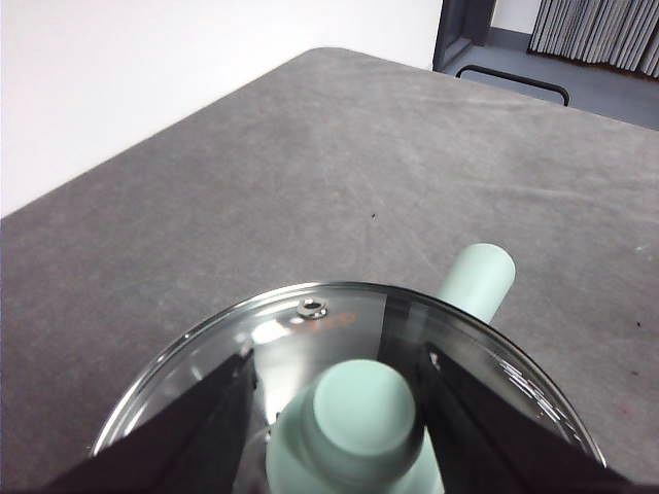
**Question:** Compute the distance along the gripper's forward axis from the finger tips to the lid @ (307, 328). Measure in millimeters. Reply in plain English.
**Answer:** For the fingertips to be even with the lid @ (307, 328), the arm must advance 59 mm.

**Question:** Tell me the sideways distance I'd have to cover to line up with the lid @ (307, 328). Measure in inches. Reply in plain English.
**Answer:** To line the gripper up with the lid @ (307, 328), it needs to move 0.5 in to the left.

